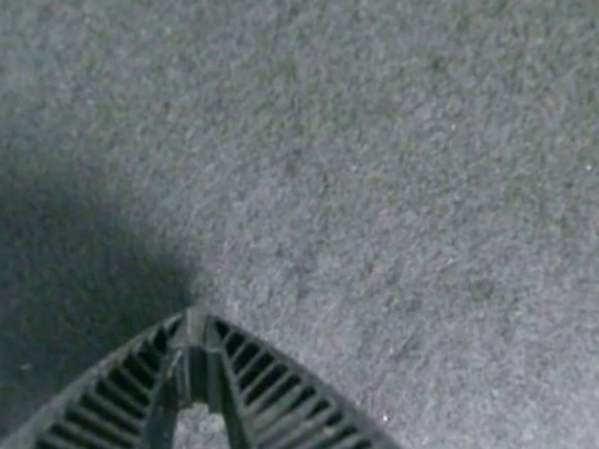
(1) Which is further off, the surface at (257,413) or the surface at (480,176)?
Solution: I think the surface at (480,176).
(2) What depth would a depth sensor at the camera report for the surface at (10,345), in inches?
Solution: Somewhere near 4.5 inches.
(3) What's the z-distance of the surface at (258,445) from the camera, in inches?
Solution: It's 3.5 inches away.
(4) What depth would a depth sensor at the camera report for the surface at (46,13), in inches?
Solution: The camera is 4.4 inches from the surface at (46,13).
(5) Checking: how far is the surface at (212,133) from my camera right now, in inches?
Solution: I'd estimate 4.6 inches.
(6) Tell me how far into the scene the surface at (396,326) sits, measured from the camera. Report lengths in inches.
Solution: I'd estimate 4.9 inches.
